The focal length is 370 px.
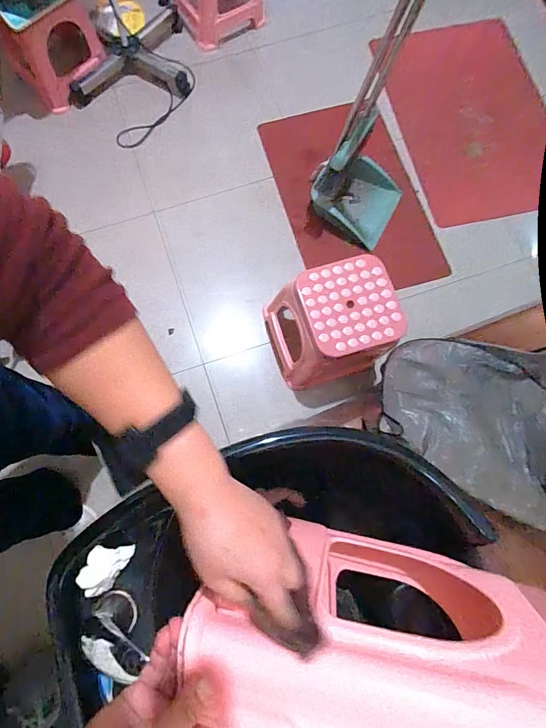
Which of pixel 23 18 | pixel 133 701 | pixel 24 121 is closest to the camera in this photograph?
pixel 133 701

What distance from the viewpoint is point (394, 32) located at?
2.875 feet

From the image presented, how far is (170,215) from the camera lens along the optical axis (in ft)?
4.483

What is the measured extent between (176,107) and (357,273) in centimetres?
121.0

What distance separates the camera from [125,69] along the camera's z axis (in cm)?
133.1

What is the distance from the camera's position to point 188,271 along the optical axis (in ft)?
4.413

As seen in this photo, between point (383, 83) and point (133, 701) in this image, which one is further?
point (383, 83)

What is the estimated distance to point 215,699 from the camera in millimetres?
297

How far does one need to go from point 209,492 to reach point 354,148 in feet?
3.890

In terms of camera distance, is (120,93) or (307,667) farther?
(120,93)

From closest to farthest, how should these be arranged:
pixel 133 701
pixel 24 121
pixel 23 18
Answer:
pixel 133 701
pixel 23 18
pixel 24 121

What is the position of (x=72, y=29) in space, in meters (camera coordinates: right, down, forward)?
(-0.734, -1.225, 1.167)

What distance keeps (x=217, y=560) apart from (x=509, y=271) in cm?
151.9

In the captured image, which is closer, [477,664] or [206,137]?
[477,664]

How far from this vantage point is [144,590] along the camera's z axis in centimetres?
44.9

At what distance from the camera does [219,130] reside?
1609 mm

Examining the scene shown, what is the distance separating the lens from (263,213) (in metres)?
1.437

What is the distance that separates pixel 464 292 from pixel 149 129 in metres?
1.385

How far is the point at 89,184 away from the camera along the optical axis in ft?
4.911

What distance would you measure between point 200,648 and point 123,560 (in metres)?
0.168

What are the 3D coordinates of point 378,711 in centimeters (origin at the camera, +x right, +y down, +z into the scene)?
(6.8, 24.4, 29.8)

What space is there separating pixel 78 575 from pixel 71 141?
1689mm

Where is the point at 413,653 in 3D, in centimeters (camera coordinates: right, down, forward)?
(10.2, 22.1, 32.8)
